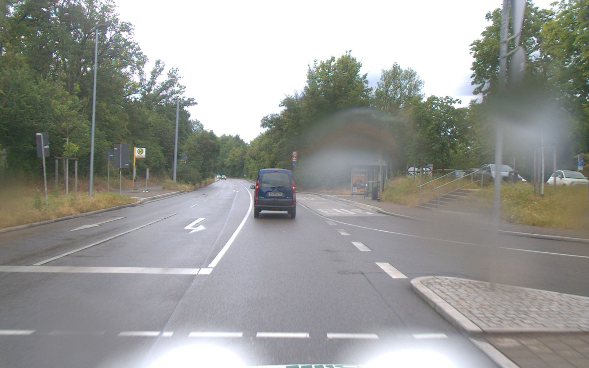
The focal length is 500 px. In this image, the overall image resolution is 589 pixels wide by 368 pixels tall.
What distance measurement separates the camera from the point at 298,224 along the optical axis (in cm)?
1619

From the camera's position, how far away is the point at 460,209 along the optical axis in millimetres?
20989

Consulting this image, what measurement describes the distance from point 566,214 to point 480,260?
821cm

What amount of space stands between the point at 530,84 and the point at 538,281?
10.4 feet

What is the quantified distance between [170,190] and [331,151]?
2266 cm

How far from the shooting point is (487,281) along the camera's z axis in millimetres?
6978

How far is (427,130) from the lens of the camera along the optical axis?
91.8 ft

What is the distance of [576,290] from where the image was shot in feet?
22.9

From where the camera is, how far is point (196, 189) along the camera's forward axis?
54916 millimetres

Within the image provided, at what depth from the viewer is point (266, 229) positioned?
14.6 m

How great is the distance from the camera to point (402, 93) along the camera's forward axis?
205 feet

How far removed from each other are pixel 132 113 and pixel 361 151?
34.4 metres

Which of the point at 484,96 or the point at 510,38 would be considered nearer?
the point at 510,38

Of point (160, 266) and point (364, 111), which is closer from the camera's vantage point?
point (160, 266)

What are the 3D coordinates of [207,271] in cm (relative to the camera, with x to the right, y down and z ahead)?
(-149, 141, 805)

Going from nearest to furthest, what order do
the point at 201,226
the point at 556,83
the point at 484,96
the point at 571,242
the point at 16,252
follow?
the point at 16,252 < the point at 571,242 < the point at 201,226 < the point at 556,83 < the point at 484,96

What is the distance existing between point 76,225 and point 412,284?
11.5 meters

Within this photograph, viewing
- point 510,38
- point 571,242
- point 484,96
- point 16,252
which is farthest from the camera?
point 484,96

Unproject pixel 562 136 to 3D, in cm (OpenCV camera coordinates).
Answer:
(3459, -556, 6514)

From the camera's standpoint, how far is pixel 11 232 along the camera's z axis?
513 inches

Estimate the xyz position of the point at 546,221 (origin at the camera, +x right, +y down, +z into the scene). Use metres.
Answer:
(8.07, 1.25, 16.19)

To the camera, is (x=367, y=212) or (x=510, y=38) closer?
(x=510, y=38)

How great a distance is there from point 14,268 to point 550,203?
1662 cm
